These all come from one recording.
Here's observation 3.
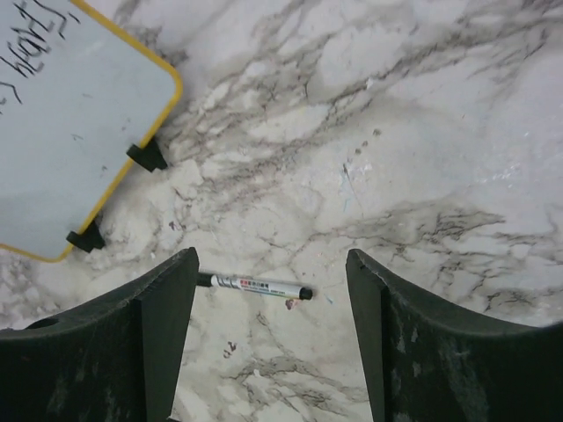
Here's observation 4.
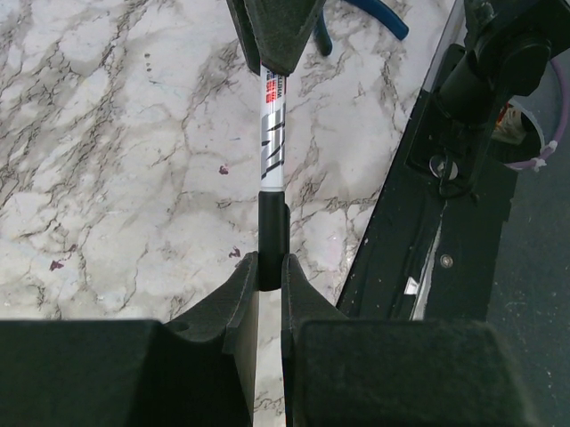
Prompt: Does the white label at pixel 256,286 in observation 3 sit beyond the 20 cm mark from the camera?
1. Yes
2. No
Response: 1. Yes

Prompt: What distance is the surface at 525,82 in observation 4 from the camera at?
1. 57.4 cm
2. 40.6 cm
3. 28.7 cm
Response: 3. 28.7 cm

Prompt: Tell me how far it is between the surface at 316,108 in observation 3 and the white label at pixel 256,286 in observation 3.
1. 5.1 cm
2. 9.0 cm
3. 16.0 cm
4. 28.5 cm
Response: 3. 16.0 cm

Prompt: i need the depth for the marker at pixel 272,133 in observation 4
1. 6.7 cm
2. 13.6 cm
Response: 2. 13.6 cm

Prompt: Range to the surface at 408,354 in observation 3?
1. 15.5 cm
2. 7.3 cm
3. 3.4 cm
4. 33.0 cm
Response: 2. 7.3 cm

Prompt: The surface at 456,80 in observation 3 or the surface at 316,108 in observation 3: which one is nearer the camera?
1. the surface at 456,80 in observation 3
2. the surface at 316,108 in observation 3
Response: 1. the surface at 456,80 in observation 3

